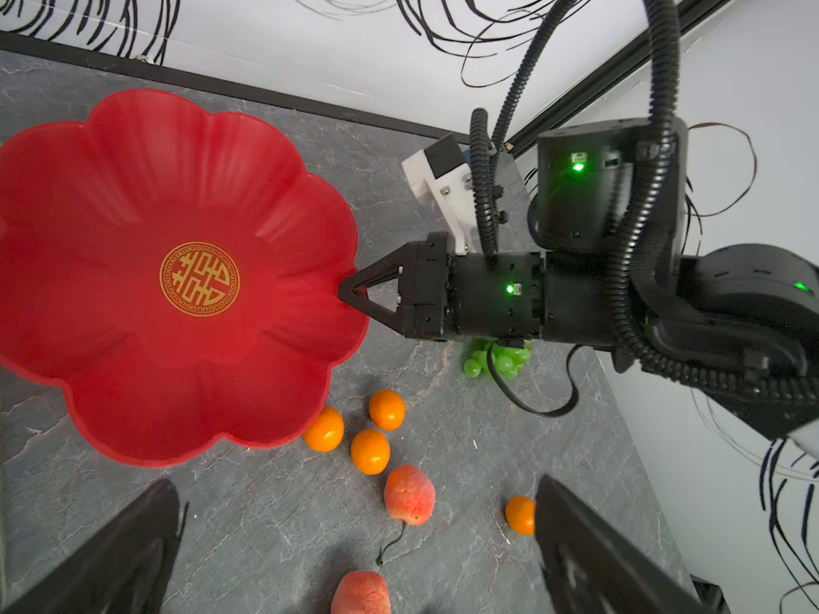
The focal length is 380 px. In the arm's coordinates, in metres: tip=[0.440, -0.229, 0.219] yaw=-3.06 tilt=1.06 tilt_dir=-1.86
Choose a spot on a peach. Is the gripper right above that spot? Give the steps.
Peach: at (364, 591)
Where the gripper would land: (182, 496)
Offset right in the picture ≈ 0.122 m
Offset up in the picture ≈ -0.055 m
Picture right, in the arm's axes = (cos(yaw), sin(yaw)) = (cos(-3.06), sin(-3.06)) = (-0.997, -0.082)
Picture up, in the arm's axes = (-sin(yaw), cos(yaw)) = (0.082, -0.997)
Move = offset right * picture right + offset up * picture up = 0.122 * (-0.997, -0.082) + (-0.055) * (0.082, -0.997) = (-0.126, 0.045) m
New position = tip + move = (0.440, -0.229) + (-0.126, 0.045) = (0.314, -0.184) m
Length of the move = sqrt((-0.126)^2 + 0.045^2) = 0.134 m
Lined up (within 0.02 m)? 0.134 >= 0.02, so no
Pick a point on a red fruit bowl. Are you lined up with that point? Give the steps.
Red fruit bowl: at (166, 261)
Where the gripper would land: (182, 496)
Offset right in the picture ≈ -0.042 m
Offset up in the picture ≈ 0.151 m
Picture right, in the arm's axes = (cos(yaw), sin(yaw)) = (cos(-3.06), sin(-3.06)) = (-0.997, -0.082)
Picture up, in the arm's axes = (-sin(yaw), cos(yaw)) = (0.082, -0.997)
Move = offset right * picture right + offset up * picture up = -0.042 * (-0.997, -0.082) + 0.151 * (0.082, -0.997) = (0.054, -0.147) m
New position = tip + move = (0.440, -0.229) + (0.054, -0.147) = (0.494, -0.376) m
Length of the move = sqrt(0.054^2 + (-0.147)^2) = 0.157 m
Lined up (within 0.02 m)? 0.157 >= 0.02, so no
